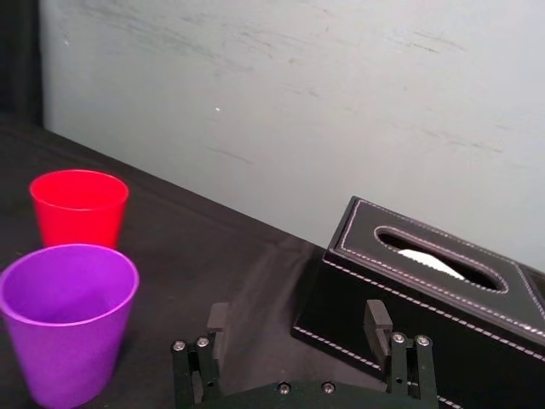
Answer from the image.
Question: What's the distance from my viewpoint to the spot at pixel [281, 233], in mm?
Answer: About 433 millimetres from the camera.

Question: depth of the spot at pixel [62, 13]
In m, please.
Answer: I'd estimate 0.740 metres.

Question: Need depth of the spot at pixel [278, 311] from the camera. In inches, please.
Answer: 12.3 inches, roughly.

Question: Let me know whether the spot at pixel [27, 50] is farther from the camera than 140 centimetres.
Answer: no

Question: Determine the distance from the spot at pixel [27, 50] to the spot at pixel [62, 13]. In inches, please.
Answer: It comes to 4.5 inches.

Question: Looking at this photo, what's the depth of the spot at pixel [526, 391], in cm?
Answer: Approximately 24.3 centimetres.

